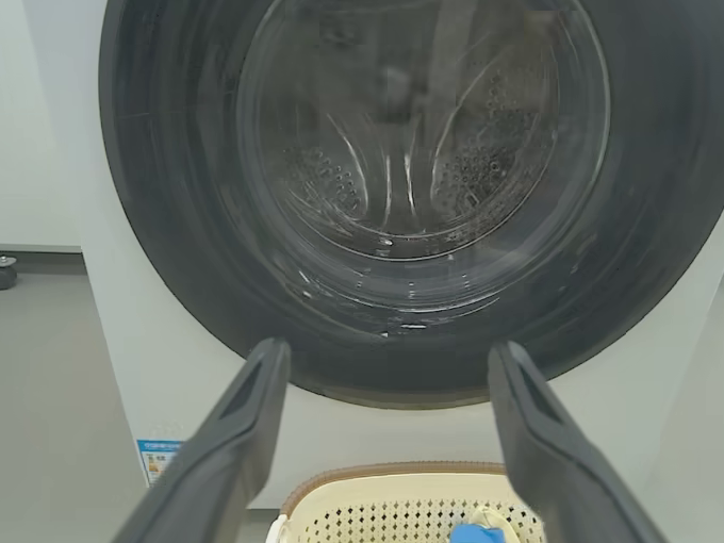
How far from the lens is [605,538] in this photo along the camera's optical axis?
0.064 meters

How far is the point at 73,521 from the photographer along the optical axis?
631 millimetres

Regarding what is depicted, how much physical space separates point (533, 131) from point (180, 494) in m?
0.428

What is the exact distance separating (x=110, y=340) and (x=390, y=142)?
1.038 ft

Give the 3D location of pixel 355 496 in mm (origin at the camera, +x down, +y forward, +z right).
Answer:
(228, 528, -7)

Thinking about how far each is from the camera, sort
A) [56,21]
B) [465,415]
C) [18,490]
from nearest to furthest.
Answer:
1. [56,21]
2. [465,415]
3. [18,490]

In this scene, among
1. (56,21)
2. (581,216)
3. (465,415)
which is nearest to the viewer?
(56,21)

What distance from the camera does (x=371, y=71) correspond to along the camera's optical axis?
16.52 inches

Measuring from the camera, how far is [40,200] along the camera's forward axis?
113.2cm

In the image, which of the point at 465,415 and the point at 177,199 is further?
the point at 465,415

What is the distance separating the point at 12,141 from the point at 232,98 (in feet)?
2.948

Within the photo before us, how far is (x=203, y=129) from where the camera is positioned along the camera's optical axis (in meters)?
0.404

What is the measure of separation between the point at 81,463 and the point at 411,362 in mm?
517

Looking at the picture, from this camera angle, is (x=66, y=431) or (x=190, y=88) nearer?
(x=190, y=88)

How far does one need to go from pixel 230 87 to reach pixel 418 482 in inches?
16.19

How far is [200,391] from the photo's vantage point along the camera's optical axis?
1.727 feet

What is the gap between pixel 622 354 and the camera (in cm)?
50.4

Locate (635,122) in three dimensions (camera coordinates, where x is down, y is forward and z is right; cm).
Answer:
(-11.2, 38.6, 20.5)

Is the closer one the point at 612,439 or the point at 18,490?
the point at 612,439

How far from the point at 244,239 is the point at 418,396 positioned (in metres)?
0.211

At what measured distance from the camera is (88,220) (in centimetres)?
44.2

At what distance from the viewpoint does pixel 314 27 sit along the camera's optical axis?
0.393 metres

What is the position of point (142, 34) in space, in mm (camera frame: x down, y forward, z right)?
(-158, 357, -147)
